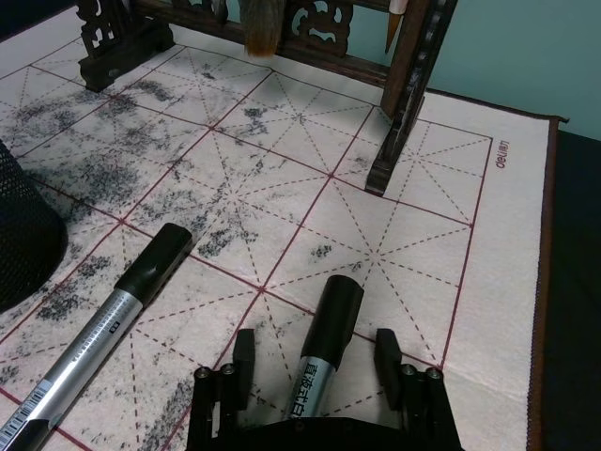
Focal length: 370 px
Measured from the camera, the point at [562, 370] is 181 mm away.
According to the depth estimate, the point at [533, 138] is 292 mm from the camera.
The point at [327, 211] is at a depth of 241 mm.
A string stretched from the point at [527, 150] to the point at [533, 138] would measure 18 mm.
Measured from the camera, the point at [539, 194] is 254 mm away.
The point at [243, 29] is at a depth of 237 mm.
